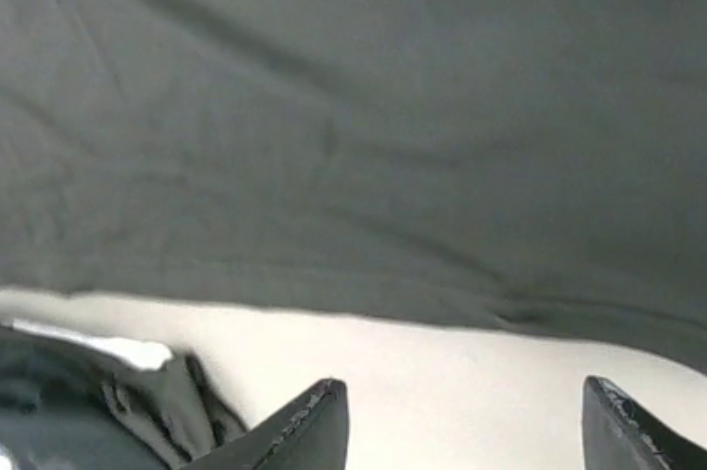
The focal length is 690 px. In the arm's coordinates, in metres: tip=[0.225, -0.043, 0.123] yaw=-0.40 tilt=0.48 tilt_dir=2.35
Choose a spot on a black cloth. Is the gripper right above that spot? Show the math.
Black cloth: at (481, 107)
Going straight down, the gripper lands at: (611, 174)
Error right in the image: about -0.046 m
Error up in the image: about 0.016 m
Image right, in the arm's axes = (cos(yaw), sin(yaw)) = (cos(-0.40), sin(-0.40)) = (0.921, -0.389)
Image up, in the arm's axes = (-sin(yaw), cos(yaw)) = (0.389, 0.921)
Move = error right * image right + error up * image up = -0.046 * (0.921, -0.389) + 0.016 * (0.389, 0.921) = (-0.036, 0.033) m
Target = tip + move = (0.225, -0.043) + (-0.036, 0.033) = (0.189, -0.010) m
Length of the move = sqrt((-0.036)^2 + 0.033^2) = 0.049 m
Lined up (within 0.02 m)? 0.049 >= 0.02, so no
